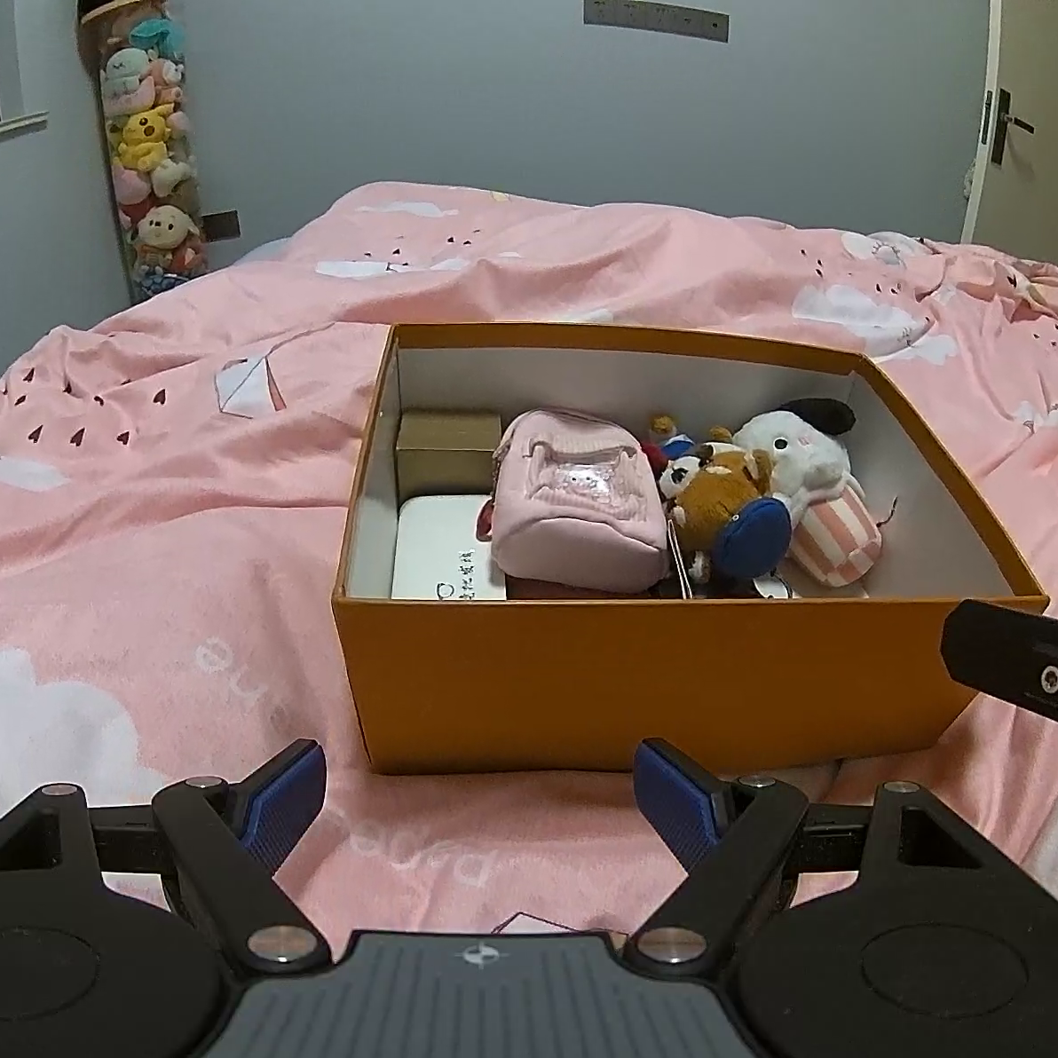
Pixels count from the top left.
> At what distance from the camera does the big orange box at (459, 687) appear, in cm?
approx. 23.4 cm
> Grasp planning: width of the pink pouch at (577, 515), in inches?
approx. 3.4 in
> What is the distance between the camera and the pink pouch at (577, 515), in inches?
approx. 12.1 in
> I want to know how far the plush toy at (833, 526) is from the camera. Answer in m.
approx. 0.335 m
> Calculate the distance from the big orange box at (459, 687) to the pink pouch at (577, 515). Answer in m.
approx. 0.114 m
